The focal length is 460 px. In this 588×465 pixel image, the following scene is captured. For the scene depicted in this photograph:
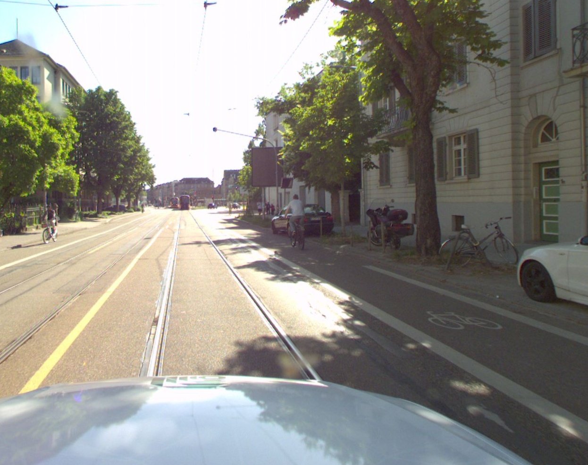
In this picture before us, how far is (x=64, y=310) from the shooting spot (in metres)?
6.09

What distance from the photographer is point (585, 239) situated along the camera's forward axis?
7080mm

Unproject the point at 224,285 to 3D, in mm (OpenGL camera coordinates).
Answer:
(-1351, -955, -8337)

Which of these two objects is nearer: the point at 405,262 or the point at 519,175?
the point at 405,262

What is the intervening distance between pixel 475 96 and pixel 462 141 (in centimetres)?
175

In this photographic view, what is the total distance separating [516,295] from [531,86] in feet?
31.1

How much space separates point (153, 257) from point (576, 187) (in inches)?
449

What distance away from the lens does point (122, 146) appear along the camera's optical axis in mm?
48162

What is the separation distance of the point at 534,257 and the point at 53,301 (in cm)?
745

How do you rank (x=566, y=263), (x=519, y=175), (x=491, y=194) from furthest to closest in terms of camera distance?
(x=491, y=194), (x=519, y=175), (x=566, y=263)

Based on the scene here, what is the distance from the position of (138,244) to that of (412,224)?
923 centimetres

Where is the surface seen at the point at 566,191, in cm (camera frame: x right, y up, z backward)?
(694, 115, -1452)

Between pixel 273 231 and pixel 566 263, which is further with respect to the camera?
pixel 273 231

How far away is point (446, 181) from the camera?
765 inches

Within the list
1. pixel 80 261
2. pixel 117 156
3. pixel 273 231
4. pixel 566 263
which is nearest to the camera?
pixel 566 263

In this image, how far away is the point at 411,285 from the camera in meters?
8.91

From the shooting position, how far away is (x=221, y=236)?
20.1 meters

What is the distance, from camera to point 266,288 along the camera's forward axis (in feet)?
26.9

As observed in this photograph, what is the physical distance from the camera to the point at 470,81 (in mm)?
17694

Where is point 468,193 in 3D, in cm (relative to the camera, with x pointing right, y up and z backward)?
(577, 142, -1818)

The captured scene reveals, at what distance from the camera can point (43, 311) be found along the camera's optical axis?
19.9ft

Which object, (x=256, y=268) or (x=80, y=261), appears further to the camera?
(x=80, y=261)

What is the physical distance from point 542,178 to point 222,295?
1214 centimetres
